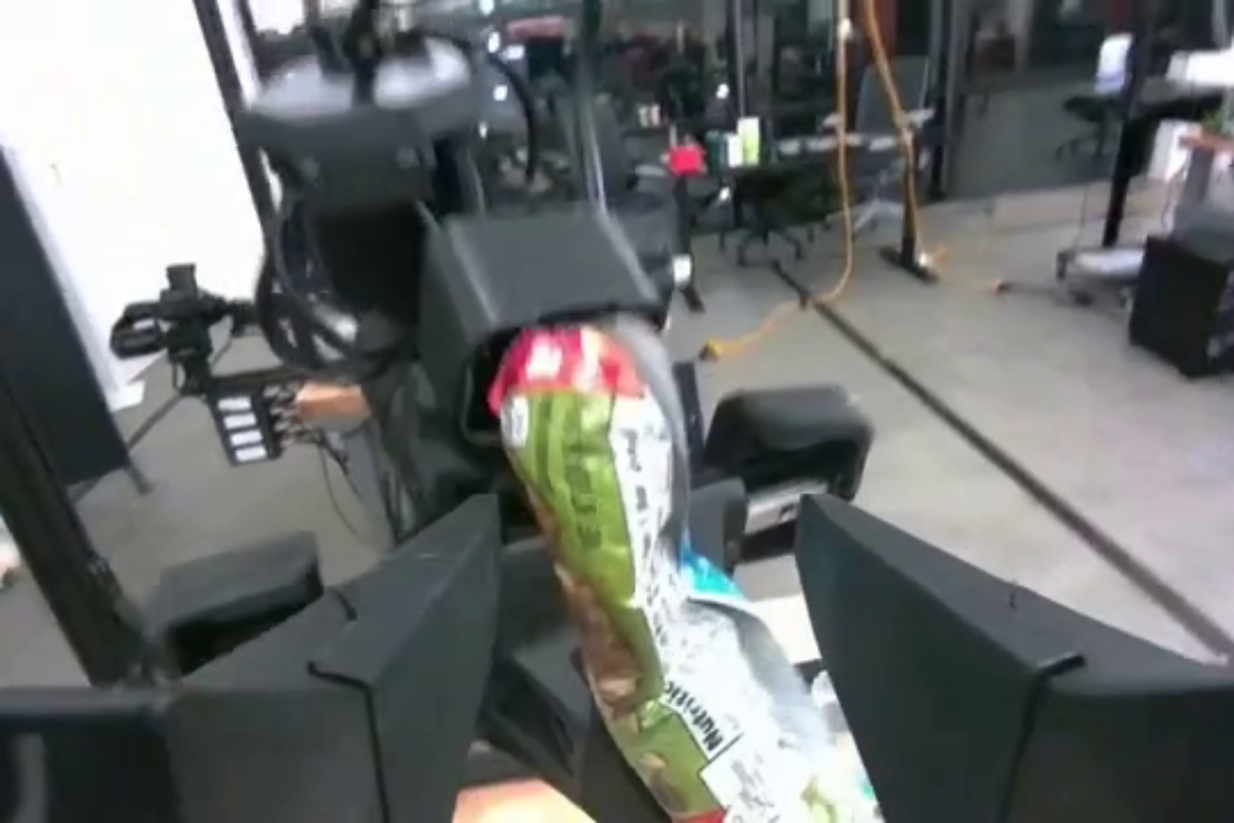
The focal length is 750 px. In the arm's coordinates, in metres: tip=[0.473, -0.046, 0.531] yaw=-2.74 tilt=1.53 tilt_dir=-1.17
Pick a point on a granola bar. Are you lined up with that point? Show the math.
Granola bar: at (611, 526)
Going straight down, the gripper lands at: (690, 711)
Offset right in the image: about -0.009 m
Offset up in the image: about 0.010 m
Image right, in the arm's axes = (cos(yaw), sin(yaw)) = (cos(-2.74), sin(-2.74)) = (-0.920, -0.391)
Image up, in the arm's axes = (-sin(yaw), cos(yaw)) = (0.391, -0.920)
Move = offset right * image right + offset up * image up = -0.009 * (-0.920, -0.391) + 0.010 * (0.391, -0.920) = (0.012, -0.006) m
New position = tip + move = (0.473, -0.046) + (0.012, -0.006) = (0.485, -0.052) m
Length of the move = sqrt(0.012^2 + (-0.006)^2) = 0.013 m
Lined up (within 0.02 m)? 0.013 < 0.02, so yes
